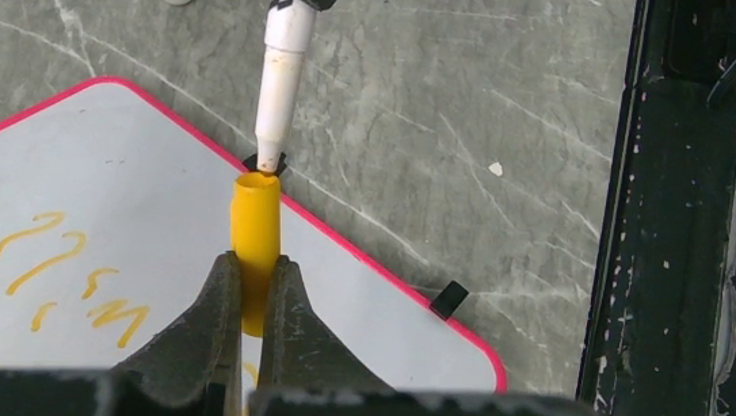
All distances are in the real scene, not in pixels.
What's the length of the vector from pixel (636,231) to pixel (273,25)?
Around 34.6 cm.
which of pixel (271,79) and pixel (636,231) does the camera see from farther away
It's pixel (636,231).
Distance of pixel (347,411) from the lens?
Its depth is about 3.3 cm.
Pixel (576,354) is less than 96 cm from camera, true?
Yes.
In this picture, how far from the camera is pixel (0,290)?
28.7 cm from the camera.
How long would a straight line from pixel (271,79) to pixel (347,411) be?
Close to 9.8 cm.
